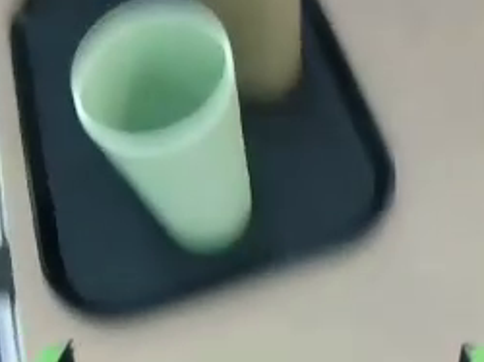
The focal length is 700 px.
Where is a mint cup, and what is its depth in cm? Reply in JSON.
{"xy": [153, 80], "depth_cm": 41.5}
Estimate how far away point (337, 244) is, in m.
0.473
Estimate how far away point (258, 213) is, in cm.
49.6
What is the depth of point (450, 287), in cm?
45.3
